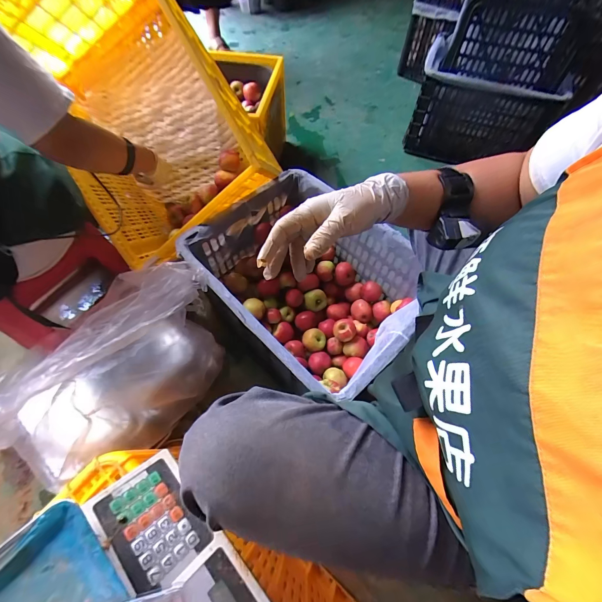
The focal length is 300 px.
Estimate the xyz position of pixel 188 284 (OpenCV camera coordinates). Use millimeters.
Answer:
(-213, -30, 571)

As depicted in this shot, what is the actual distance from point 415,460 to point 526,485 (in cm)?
17.3

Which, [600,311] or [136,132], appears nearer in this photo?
[600,311]

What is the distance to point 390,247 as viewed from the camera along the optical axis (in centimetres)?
68.7

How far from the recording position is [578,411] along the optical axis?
0.481ft

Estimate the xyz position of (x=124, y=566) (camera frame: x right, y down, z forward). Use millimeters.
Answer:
(-193, 292, 332)

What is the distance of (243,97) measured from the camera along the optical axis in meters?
1.157

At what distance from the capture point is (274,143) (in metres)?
1.209

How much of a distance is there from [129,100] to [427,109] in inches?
41.93

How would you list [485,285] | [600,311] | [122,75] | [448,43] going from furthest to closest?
[448,43] > [122,75] > [485,285] > [600,311]

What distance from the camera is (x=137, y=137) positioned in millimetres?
886

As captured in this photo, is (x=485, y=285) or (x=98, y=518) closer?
(x=485, y=285)

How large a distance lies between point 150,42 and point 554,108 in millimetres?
1350

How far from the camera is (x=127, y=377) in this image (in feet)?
1.866

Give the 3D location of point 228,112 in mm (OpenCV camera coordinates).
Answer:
(-150, -394, 630)

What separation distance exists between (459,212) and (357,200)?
135mm

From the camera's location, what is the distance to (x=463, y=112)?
1.185 metres

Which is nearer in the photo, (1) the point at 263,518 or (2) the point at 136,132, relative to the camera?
(1) the point at 263,518

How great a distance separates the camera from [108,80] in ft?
2.880

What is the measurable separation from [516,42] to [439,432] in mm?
1361

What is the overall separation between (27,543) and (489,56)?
1605 mm

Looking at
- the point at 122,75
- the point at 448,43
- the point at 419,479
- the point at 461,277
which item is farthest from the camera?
the point at 448,43

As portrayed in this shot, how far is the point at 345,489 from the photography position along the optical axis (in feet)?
0.924
